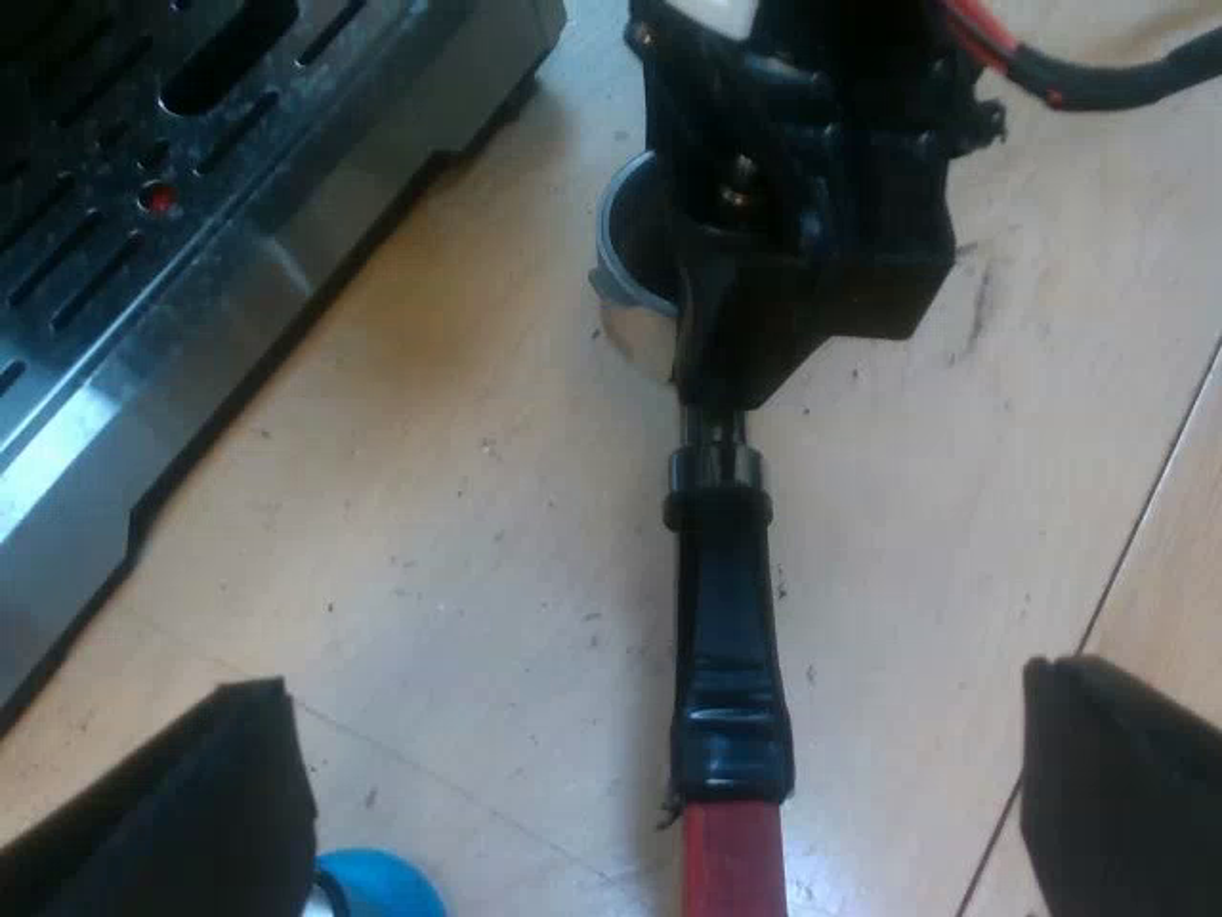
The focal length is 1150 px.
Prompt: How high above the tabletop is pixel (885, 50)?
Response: about 18.1cm

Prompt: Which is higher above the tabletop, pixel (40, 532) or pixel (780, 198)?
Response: pixel (780, 198)

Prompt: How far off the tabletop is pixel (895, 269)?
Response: about 16.9cm

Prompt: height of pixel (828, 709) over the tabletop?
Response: about 0.0cm

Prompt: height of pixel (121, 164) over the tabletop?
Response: about 5.6cm

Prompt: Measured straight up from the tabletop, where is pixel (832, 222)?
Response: about 17.1cm

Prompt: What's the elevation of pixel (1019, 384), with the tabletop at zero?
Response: about 0.0cm

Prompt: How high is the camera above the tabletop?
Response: about 32.0cm

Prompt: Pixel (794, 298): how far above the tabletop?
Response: about 15.3cm

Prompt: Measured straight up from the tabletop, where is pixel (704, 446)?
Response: about 9.3cm

